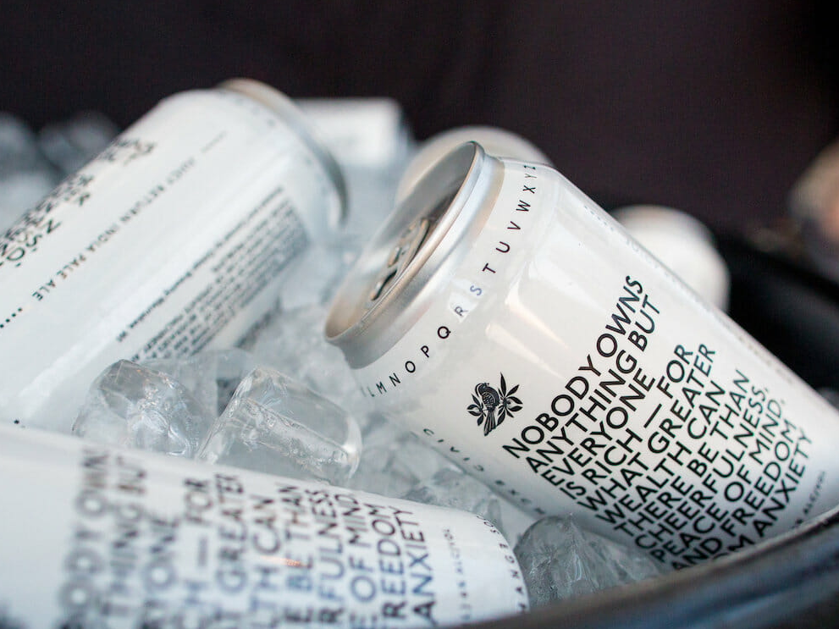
* **larger in reality the aluminum can top at (411, 254) or the white beer can at (582, 369):** white beer can
* **the aluminum can top at (411, 254) to the ice cube at (284, 431) straight line (inches):** 2
* **viewer distance to the white beer can at (582, 369) (inches):** 8
